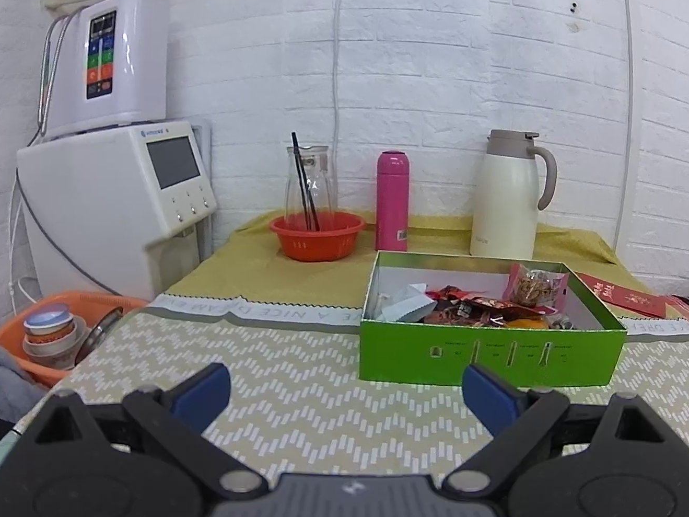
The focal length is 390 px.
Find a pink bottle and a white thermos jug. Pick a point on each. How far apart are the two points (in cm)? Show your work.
Pink bottle: pixel (392, 200), depth ≈ 73.5 cm
White thermos jug: pixel (506, 197), depth ≈ 67.9 cm
Difference in the image plane ≈ 21.1 cm
Depth difference = 73.5 - 67.9 = 5.6 cm
Distance = sqrt(difference in the image plane^2 + depth difference^2) = sqrt(21.1^2 + 5.6^2) = 21.8 cm
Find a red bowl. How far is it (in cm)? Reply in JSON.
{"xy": [316, 238], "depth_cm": 67.8}
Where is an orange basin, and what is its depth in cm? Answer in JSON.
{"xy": [57, 332], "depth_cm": 56.1}
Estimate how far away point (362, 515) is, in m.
0.051
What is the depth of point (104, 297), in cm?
68.9
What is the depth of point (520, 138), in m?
0.647
